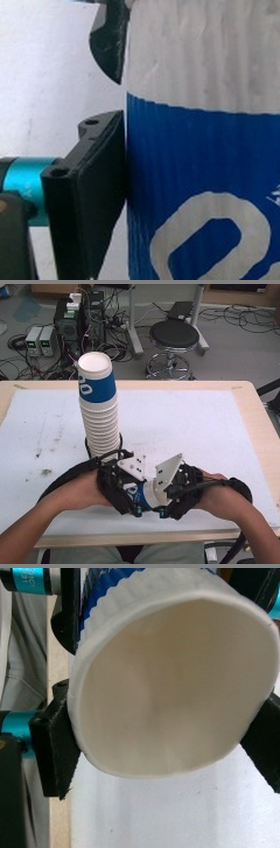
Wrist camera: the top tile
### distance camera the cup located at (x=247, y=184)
7.0 cm

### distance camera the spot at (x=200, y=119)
6.9 cm

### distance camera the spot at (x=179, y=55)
6.8 cm

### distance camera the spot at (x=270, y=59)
6.3 cm

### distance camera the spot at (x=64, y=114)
21.6 cm

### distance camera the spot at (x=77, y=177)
7.1 cm

